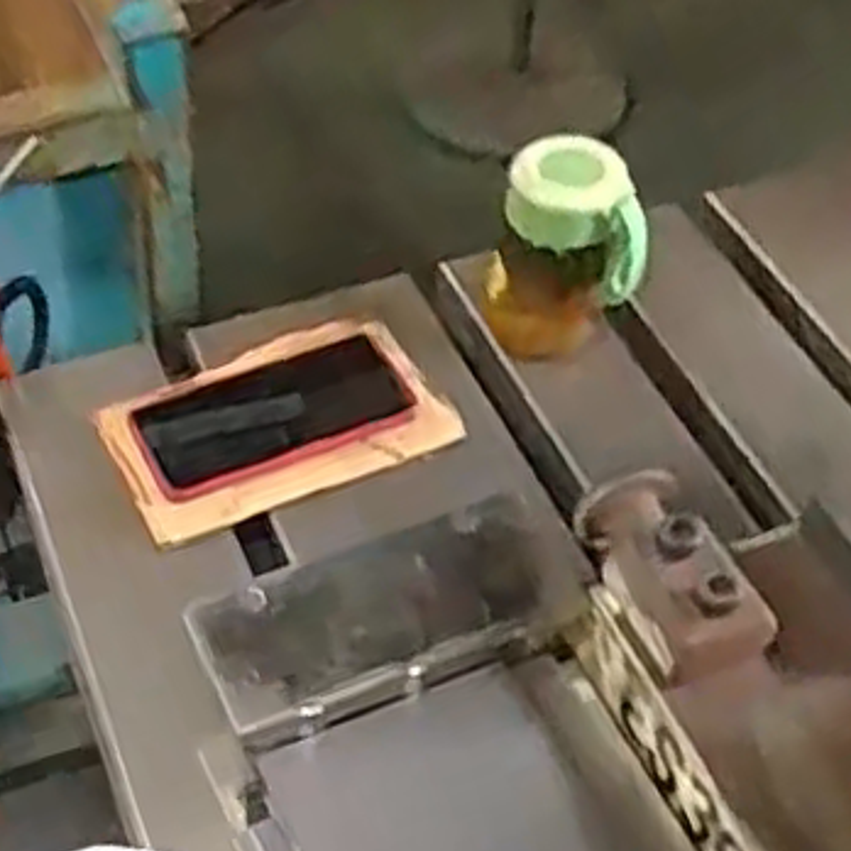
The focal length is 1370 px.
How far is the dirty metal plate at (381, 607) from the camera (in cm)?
59.6
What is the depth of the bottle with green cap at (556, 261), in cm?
82.5
